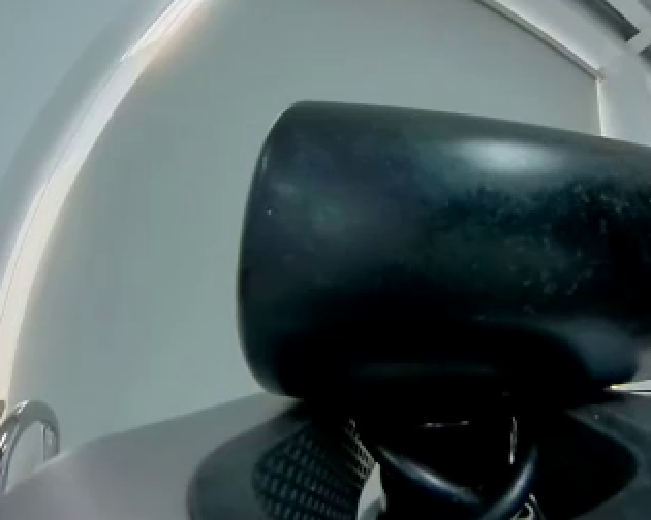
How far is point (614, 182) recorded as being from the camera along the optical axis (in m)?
0.054

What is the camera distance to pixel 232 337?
25.18 inches

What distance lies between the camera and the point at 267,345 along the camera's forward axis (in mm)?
83

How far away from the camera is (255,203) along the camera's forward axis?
7.7 centimetres

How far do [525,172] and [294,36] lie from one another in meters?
0.959

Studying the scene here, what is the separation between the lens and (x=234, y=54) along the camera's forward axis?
0.749m

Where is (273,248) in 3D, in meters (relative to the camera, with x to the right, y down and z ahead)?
(-0.012, -0.002, 0.075)

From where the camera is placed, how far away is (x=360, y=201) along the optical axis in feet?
0.225

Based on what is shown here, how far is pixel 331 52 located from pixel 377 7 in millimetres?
304

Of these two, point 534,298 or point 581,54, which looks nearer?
point 534,298

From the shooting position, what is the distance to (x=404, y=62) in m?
0.829

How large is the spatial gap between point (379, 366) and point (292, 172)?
5.2 cm

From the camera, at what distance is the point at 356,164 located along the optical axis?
0.070 metres

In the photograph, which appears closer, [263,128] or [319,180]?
[319,180]

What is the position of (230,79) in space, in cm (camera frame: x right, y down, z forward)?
(-26.1, -43.2, 73.6)

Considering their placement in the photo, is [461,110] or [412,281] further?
[461,110]

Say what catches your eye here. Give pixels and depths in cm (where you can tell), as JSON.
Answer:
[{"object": "black hair dryer", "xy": [476, 242], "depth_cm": 6.2}, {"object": "dark cord", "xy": [445, 490]}]

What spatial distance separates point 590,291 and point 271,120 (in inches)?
30.81
